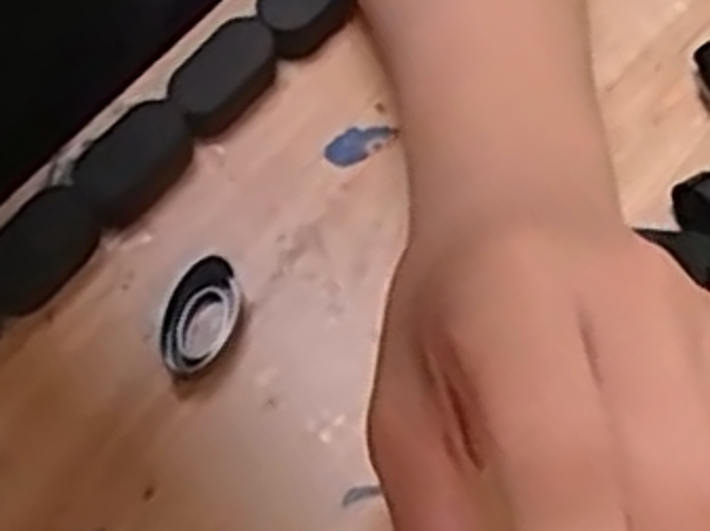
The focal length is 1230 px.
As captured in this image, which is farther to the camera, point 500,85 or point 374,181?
point 374,181

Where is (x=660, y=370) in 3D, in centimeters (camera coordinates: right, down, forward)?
(4.9, 1.7, 19.7)

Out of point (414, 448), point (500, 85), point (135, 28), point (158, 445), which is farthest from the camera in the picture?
point (135, 28)

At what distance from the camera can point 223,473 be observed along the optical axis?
344mm

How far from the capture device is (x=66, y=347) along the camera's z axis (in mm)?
356

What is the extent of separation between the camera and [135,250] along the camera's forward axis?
36.2cm

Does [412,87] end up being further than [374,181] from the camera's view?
No

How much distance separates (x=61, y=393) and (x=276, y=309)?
6.4cm

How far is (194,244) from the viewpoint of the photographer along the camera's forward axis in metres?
0.364

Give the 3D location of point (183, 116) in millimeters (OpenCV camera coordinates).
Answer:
(-50, -43, 359)

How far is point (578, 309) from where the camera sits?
7.93 inches

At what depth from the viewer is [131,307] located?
359 mm

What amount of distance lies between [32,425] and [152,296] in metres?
0.048

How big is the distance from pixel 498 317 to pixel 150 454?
0.172m

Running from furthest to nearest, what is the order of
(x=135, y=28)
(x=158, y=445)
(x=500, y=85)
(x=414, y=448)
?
(x=135, y=28)
(x=158, y=445)
(x=500, y=85)
(x=414, y=448)

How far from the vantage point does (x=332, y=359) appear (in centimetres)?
35.5

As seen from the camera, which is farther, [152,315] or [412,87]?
[152,315]

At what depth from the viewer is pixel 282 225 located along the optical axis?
0.369 m

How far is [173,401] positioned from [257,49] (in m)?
0.107

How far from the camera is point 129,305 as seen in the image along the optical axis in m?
0.360

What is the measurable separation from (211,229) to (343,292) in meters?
0.044

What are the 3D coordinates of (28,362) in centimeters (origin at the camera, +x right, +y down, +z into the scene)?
(-9.2, 2.7, 35.6)

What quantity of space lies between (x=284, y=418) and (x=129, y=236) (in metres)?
0.072
